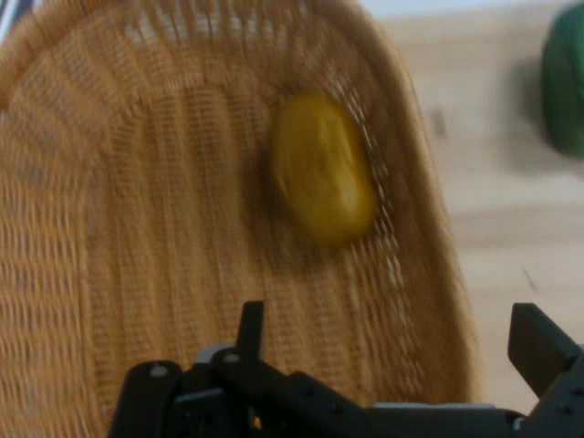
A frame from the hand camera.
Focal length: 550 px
So how far away from us is pixel [448, 264] in this picture? 27.0 cm.
How far is pixel [294, 218] from the small yellow-orange fruit near [324, 169]? 3.4 cm.
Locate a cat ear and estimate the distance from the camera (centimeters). Not in frame.
